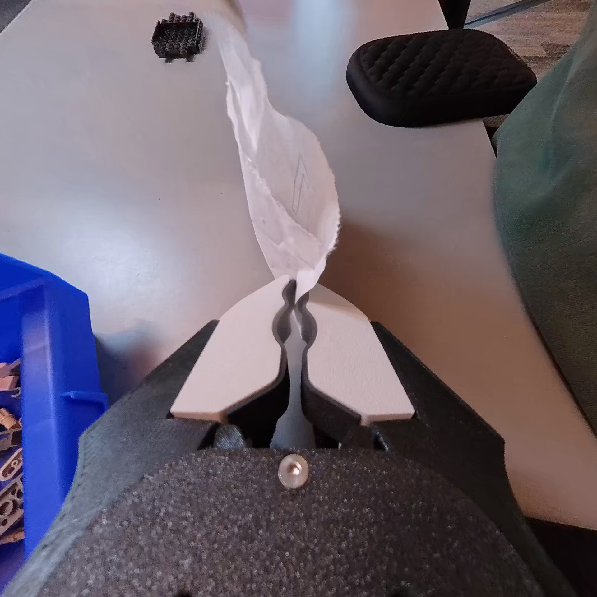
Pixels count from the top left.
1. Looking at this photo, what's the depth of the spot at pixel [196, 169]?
Around 22.4 centimetres.
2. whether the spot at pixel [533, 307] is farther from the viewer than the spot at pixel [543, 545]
Yes.
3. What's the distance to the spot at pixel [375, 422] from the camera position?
Around 6.2 centimetres.
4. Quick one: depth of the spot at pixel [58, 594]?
Around 3.6 centimetres.
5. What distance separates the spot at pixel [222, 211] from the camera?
Around 20.5 centimetres.
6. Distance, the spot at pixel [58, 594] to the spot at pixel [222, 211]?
Around 20.6 centimetres.
